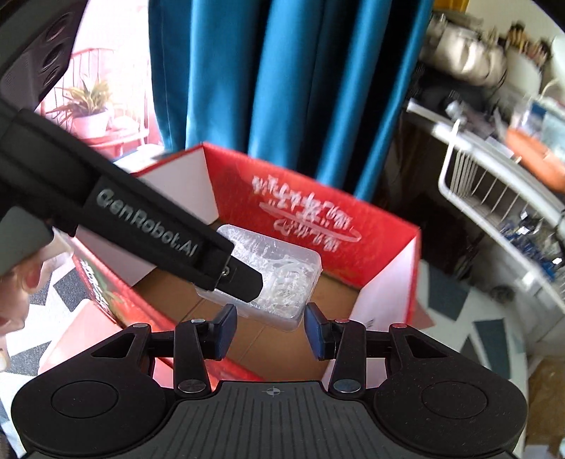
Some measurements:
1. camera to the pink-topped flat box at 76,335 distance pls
The camera depth at the pink-topped flat box at 76,335 is 191 mm.
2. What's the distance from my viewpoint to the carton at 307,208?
The depth of the carton at 307,208 is 316 mm.
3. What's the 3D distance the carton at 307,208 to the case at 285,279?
A string stretched from the carton at 307,208 to the case at 285,279 would measure 187 mm.
